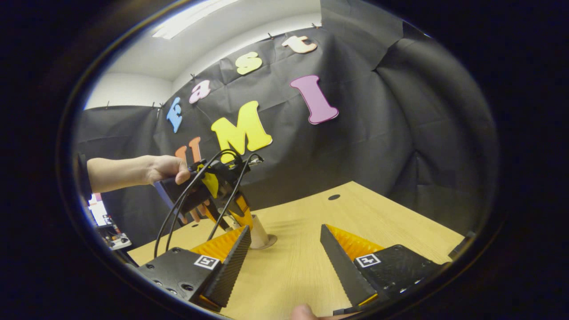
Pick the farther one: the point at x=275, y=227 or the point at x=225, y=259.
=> The point at x=275, y=227
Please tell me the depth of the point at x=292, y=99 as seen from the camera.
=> About 0.646 m
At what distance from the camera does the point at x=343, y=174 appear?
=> About 0.631 m
